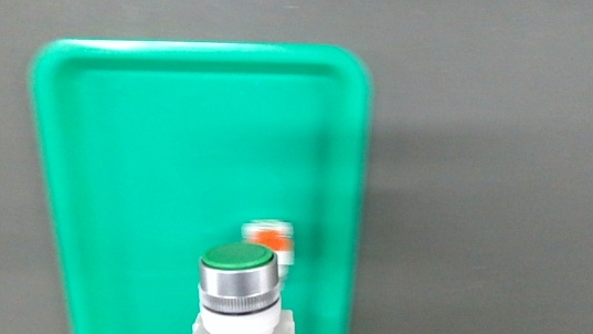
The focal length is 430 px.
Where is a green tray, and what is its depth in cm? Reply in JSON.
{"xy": [176, 142], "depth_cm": 37.7}
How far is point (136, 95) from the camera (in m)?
0.362
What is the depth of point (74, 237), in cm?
39.2
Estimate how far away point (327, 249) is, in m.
0.395
